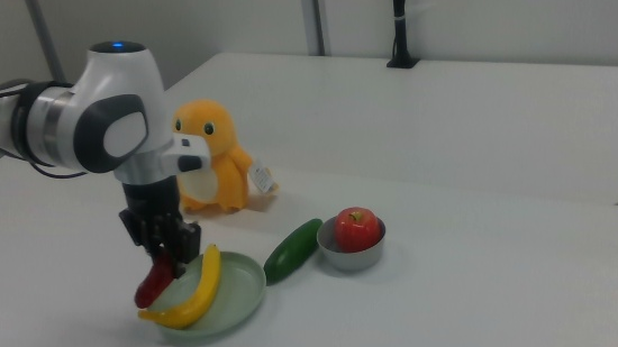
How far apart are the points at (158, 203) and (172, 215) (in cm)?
3.0
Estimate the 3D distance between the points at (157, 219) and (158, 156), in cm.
11.3
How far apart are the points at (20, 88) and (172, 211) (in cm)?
25.2
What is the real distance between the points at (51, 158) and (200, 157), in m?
0.194
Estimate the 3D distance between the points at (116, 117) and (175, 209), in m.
0.202
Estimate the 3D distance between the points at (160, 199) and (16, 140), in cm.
20.0
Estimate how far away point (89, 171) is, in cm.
80.3
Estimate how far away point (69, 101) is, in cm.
78.6
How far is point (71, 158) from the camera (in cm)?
78.6
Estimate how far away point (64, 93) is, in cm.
80.2
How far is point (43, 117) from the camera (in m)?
0.788
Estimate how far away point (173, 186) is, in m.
0.943
